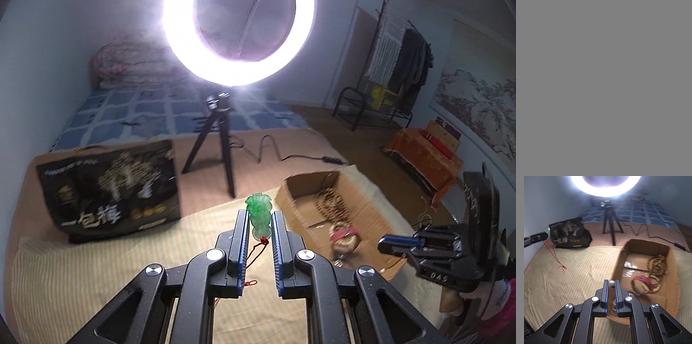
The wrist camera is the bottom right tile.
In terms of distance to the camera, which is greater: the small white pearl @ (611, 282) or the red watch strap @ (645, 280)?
The red watch strap lies farther out.
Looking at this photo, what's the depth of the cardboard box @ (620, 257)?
About 0.249 meters from the camera.
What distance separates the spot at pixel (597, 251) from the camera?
Depth: 0.360 meters.
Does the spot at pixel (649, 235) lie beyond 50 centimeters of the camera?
no
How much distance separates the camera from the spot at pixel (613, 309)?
Looks like 0.197 meters.
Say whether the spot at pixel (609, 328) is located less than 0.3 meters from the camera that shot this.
yes
